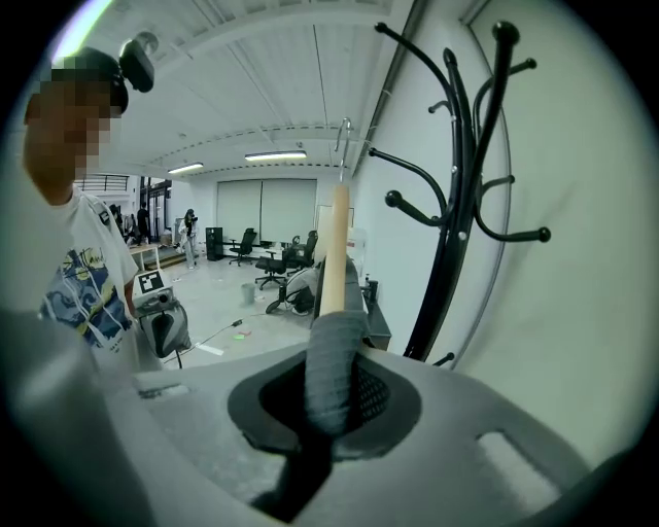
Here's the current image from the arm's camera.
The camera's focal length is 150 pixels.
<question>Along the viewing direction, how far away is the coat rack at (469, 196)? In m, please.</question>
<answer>0.165m</answer>
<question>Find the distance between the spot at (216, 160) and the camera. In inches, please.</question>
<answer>113.7in</answer>
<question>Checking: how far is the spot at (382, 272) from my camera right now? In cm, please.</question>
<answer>125.2cm</answer>
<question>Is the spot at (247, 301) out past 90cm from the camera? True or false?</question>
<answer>True</answer>
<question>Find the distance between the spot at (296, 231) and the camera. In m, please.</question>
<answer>4.106m</answer>
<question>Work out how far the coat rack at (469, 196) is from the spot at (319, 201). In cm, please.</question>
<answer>397.8cm</answer>
